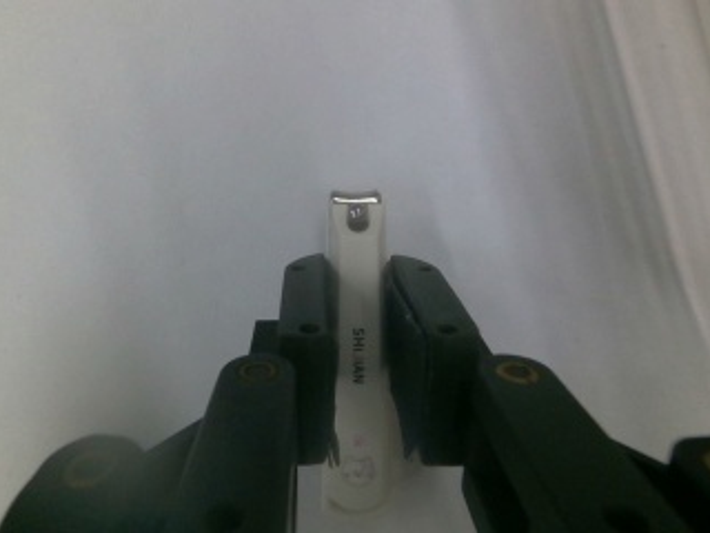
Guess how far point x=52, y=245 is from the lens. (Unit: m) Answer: 0.124 m
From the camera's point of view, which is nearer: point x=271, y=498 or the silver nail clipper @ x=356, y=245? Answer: point x=271, y=498
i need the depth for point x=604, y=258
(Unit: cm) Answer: 12.0 cm
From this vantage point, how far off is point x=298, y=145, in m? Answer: 0.125 m
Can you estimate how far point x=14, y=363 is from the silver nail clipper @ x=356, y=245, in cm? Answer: 10.4 cm
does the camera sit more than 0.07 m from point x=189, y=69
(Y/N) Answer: Y
